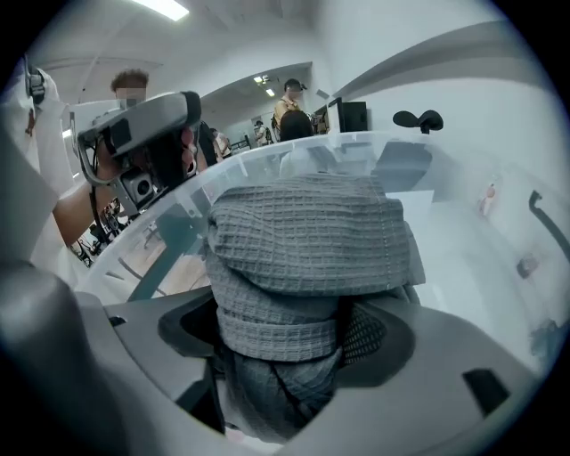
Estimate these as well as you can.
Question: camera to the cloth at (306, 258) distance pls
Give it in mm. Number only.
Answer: 58

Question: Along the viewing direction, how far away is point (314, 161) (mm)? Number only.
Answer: 219

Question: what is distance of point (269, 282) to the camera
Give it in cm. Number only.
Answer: 6.3

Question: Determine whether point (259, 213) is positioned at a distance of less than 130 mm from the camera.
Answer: yep

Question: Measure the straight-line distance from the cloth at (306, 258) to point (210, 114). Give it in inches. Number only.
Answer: 213.5

